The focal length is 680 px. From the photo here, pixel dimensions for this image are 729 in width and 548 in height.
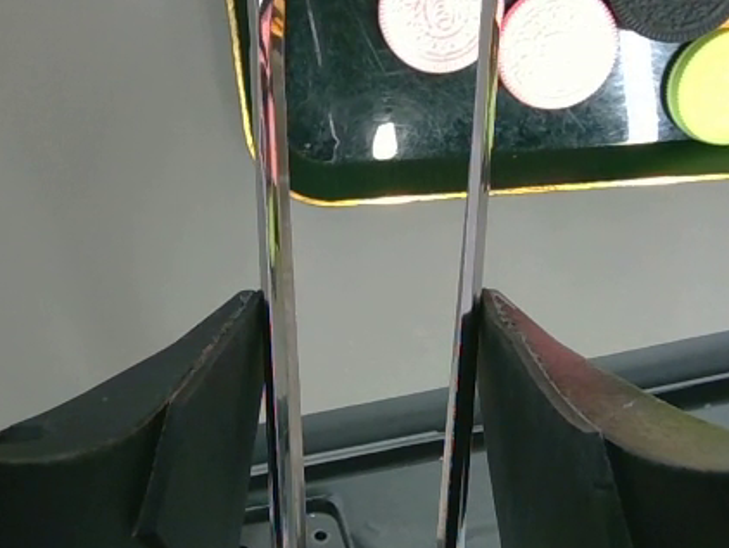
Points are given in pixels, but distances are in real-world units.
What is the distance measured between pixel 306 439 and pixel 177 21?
7.87 inches

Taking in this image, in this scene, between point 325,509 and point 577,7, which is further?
point 325,509

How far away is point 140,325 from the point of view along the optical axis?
0.992 feet

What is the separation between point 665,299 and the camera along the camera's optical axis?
0.995ft

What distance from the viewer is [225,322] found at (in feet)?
0.401

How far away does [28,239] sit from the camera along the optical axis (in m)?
0.282

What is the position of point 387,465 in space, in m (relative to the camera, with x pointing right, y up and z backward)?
(0.011, -0.092, -0.336)

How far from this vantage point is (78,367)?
31.2 cm

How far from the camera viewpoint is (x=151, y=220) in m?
0.280

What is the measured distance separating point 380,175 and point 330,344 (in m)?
0.087

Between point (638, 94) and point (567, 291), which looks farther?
point (567, 291)

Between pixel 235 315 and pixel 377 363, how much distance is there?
19.4cm

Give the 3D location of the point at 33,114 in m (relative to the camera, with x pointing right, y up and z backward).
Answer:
(-0.130, 0.062, -0.258)

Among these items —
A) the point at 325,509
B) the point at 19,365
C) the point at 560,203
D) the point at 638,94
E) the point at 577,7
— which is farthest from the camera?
the point at 325,509

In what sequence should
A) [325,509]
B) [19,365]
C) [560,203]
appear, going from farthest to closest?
[325,509]
[19,365]
[560,203]

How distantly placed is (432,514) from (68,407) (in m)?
0.288

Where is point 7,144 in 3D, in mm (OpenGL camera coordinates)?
(-142, 51, -264)

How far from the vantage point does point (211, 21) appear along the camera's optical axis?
24.4cm

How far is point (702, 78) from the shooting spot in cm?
24.6

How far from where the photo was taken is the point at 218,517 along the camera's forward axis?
10.6 centimetres

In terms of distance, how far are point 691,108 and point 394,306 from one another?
0.475 ft

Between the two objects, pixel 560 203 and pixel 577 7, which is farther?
pixel 560 203

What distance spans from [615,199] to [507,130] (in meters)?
0.058
